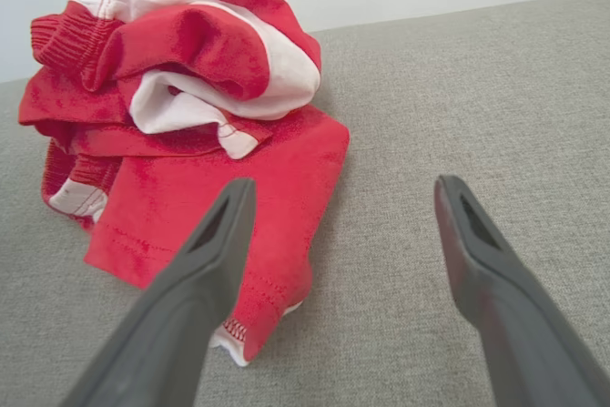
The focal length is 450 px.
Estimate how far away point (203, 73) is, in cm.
19.9
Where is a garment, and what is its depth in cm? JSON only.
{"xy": [175, 83], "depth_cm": 20.7}
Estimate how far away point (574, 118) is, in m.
0.27
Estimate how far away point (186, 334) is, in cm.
7.4
